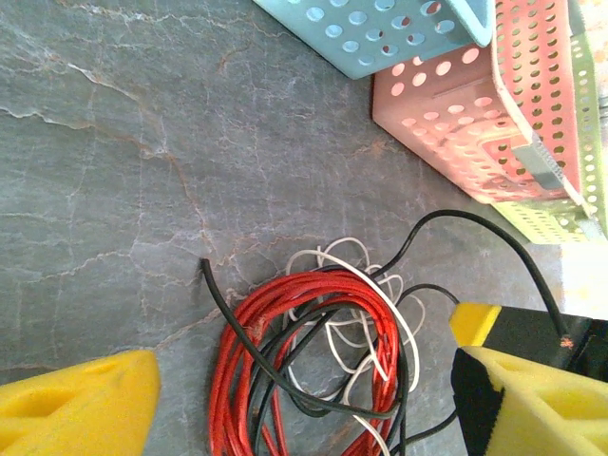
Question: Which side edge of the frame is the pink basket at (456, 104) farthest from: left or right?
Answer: left

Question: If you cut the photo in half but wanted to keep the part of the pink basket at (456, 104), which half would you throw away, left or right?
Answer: left

